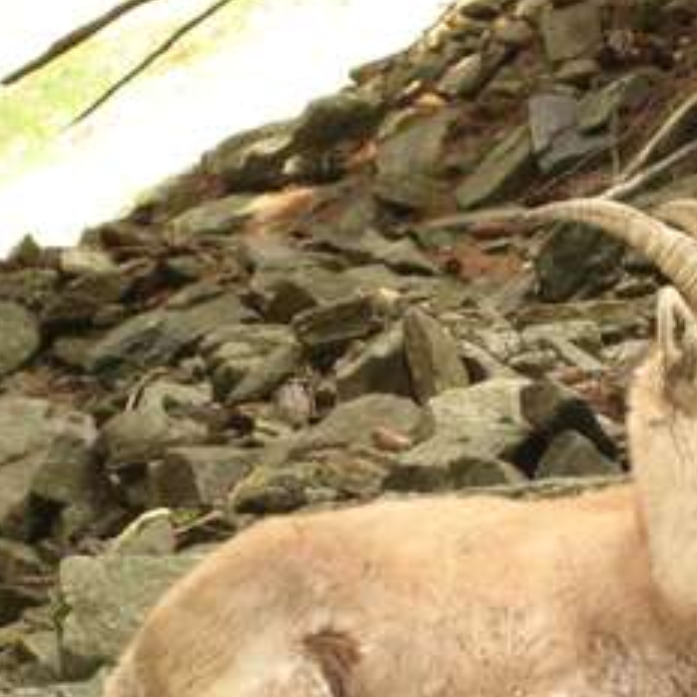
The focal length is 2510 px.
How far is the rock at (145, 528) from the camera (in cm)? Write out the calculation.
Opposite edges: (106, 545), (176, 545)
True size ≈ 37.2 cm
Size in pixels = 176 - 106 = 70 px
Distance = focal length * true size / size in pixels = 2510 * 37.2 / 70 = 1333.9 cm
